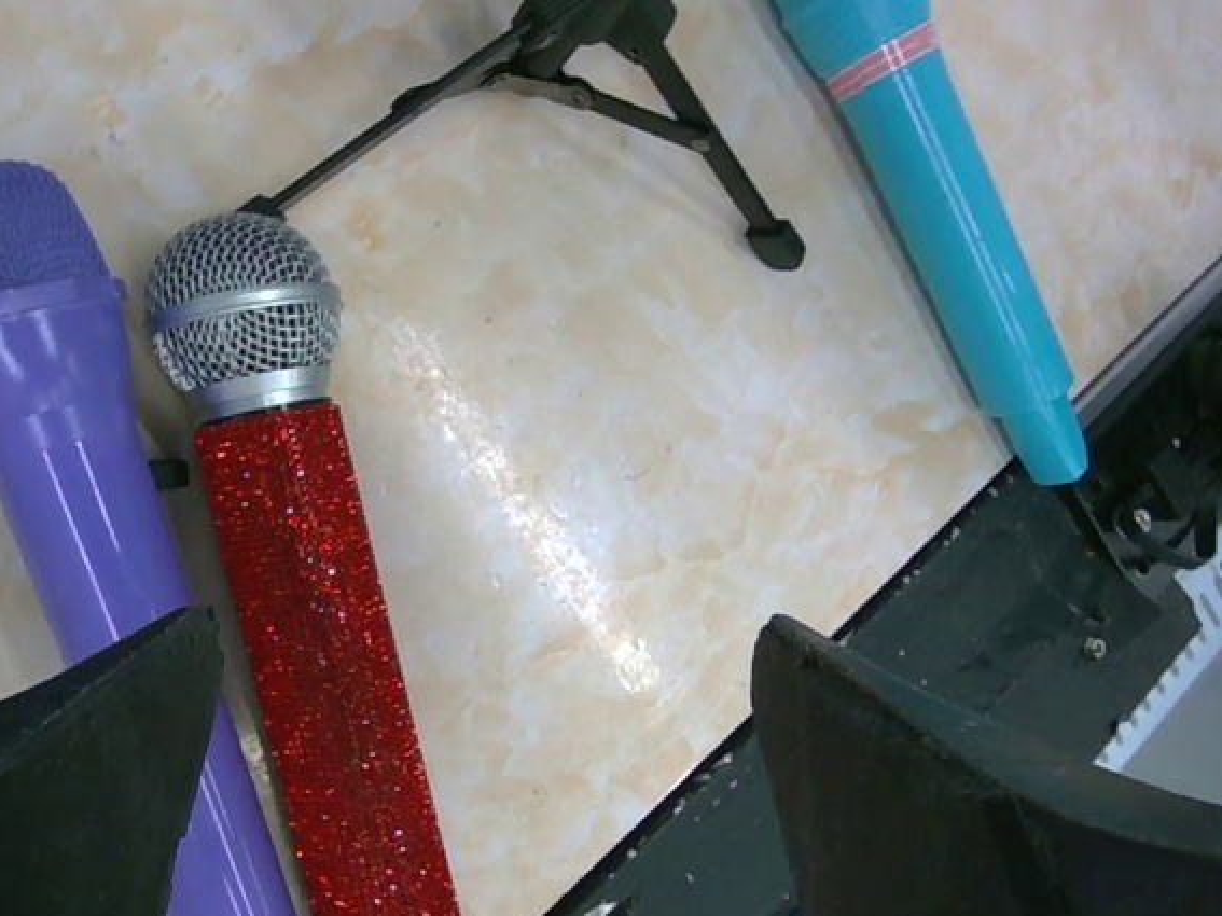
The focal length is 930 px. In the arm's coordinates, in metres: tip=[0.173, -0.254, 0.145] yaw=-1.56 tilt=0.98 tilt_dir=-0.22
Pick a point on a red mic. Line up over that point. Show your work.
Red mic: at (313, 647)
Going straight down, the gripper lands at: (353, 617)
Gap right in the picture ≈ -0.010 m
Gap up in the picture ≈ -0.007 m
Picture right, in the arm's axes = (cos(yaw), sin(yaw)) = (cos(-1.56), sin(-1.56)) = (0.011, -1.000)
Picture up, in the arm's axes = (-sin(yaw), cos(yaw)) = (1.000, 0.011)
Move = gap right × picture right + gap up × picture up = -0.010 × (0.011, -1.000) + (-0.007) × (1.000, 0.011) = (-0.007, 0.010) m
New position = tip + move = (0.173, -0.254) + (-0.007, 0.010) = (0.166, -0.244) m
Length of the move = √((-0.007)² + 0.010²) = 0.012 m
Lined up to begin with (within 0.02 m)? 0.012 < 0.02, so yes
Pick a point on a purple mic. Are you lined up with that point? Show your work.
Purple mic: at (52, 453)
Going straight down, the gripper lands at: (353, 617)
Gap right in the picture ≈ -0.072 m
Gap up in the picture ≈ 0.038 m
Picture right, in the arm's axes = (cos(yaw), sin(yaw)) = (cos(-1.56), sin(-1.56)) = (0.011, -1.000)
Picture up, in the arm's axes = (-sin(yaw), cos(yaw)) = (1.000, 0.011)
Move = gap right × picture right + gap up × picture up = -0.072 × (0.011, -1.000) + 0.038 × (1.000, 0.011) = (0.037, 0.072) m
New position = tip + move = (0.173, -0.254) + (0.037, 0.072) = (0.210, -0.182) m
Length of the move = √(0.037² + 0.072²) = 0.081 m
Lined up (within 0.02 m)? 0.081 ≥ 0.02, so no
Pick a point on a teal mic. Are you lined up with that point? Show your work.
Teal mic: at (938, 195)
Going straight down, the gripper lands at: (353, 617)
Gap right in the picture ≈ 0.207 m
Gap up in the picture ≈ 0.146 m
Picture right, in the arm's axes = (cos(yaw), sin(yaw)) = (cos(-1.56), sin(-1.56)) = (0.011, -1.000)
Picture up, in the arm's axes = (-sin(yaw), cos(yaw)) = (1.000, 0.011)
Move = gap right × picture right + gap up × picture up = 0.207 × (0.011, -1.000) + 0.146 × (1.000, 0.011) = (0.148, -0.205) m
New position = tip + move = (0.173, -0.254) + (0.148, -0.205) = (0.321, -0.459) m
Length of the move = √(0.148² + (-0.205)²) = 0.253 m
Lined up (within 0.02 m)? 0.253 ≥ 0.02, so no
